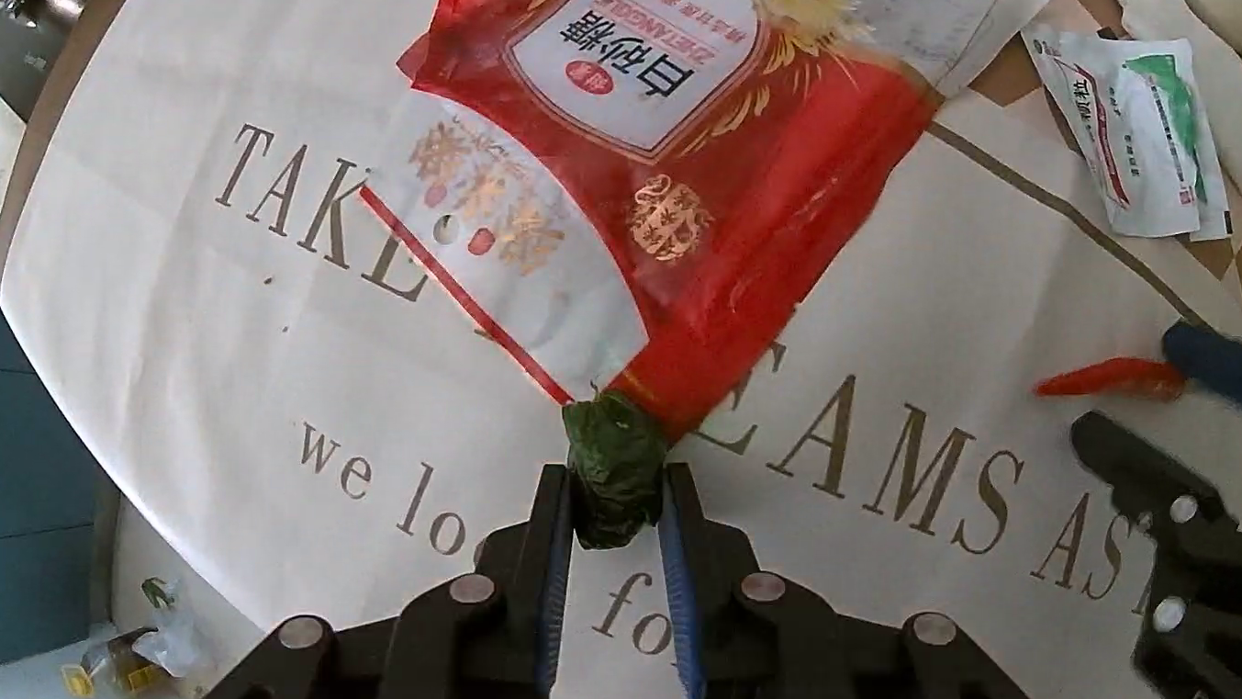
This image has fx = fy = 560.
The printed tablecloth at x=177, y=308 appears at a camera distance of 14 cm.
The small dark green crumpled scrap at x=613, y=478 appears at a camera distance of 11 cm.
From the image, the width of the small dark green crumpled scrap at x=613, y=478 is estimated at 2 cm.
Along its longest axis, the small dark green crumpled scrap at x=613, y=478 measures 3 cm.
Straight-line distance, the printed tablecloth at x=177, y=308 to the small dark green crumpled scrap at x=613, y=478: 15 cm.
